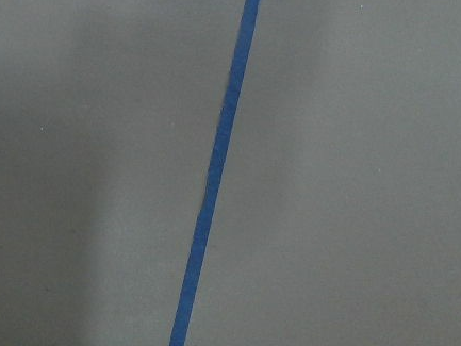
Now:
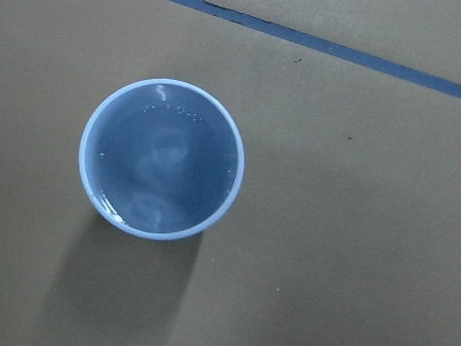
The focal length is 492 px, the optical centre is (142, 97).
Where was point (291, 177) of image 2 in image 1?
[42, 23]
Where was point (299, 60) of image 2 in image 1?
out of view
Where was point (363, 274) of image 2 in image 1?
[114, 99]
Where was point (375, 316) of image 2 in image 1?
[126, 133]
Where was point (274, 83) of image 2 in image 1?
out of view
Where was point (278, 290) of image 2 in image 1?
[42, 127]
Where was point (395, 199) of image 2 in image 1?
[139, 27]
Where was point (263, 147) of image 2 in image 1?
out of view
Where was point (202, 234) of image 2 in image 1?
out of view
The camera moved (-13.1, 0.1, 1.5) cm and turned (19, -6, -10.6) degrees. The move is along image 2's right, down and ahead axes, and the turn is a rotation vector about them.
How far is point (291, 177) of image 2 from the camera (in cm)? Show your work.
Match in image 1: (42, 23)
Lens distortion: small
Corrected for the turn = (42, 23) rotated by (-19, 6, 10.6) degrees = (95, 175)
Parallax in x = 95 - 291 = -196 px
Pixels from centre = 95 - 142 = -47 px
Depth = (focal length · move right - pixels from centre · move ahead) / parallax = (492 · (-13.1) - (-47) · 1.5) / (-196) = (-6445.2 - (-70.5)) / (-196) = -6374.7 / (-196) = 32.5 cm
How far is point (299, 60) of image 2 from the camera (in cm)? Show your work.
Match in image 1: out of view, so can't triangulate
Estimated depth ≈ 35.3 cm
